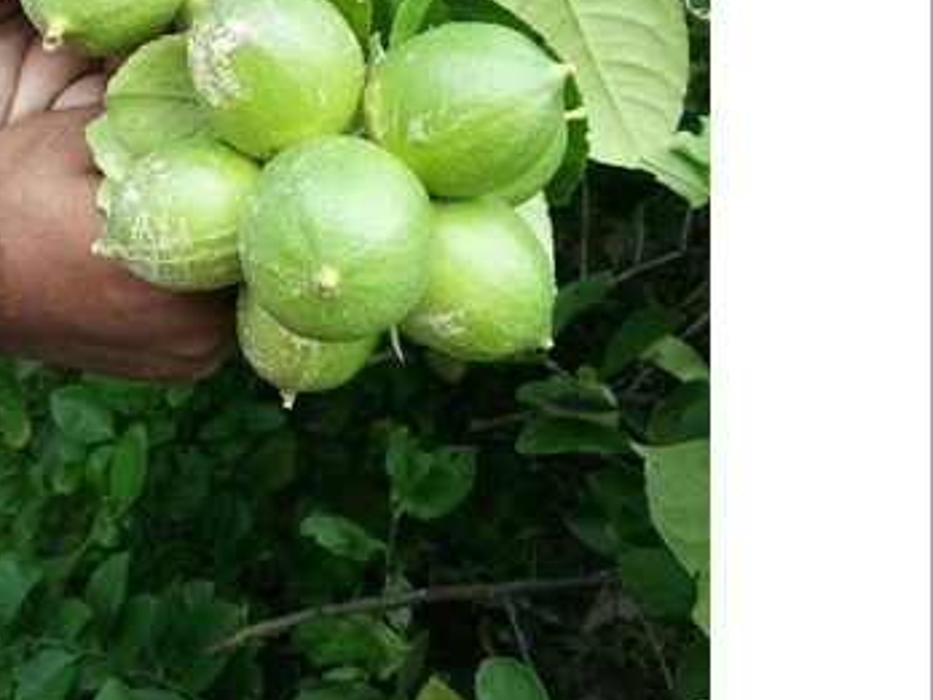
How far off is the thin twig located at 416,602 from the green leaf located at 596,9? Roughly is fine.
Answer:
375 mm
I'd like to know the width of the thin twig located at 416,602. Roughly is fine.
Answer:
5 mm
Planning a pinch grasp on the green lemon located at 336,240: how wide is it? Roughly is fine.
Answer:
49 mm
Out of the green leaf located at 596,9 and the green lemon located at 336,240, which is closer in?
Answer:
the green lemon
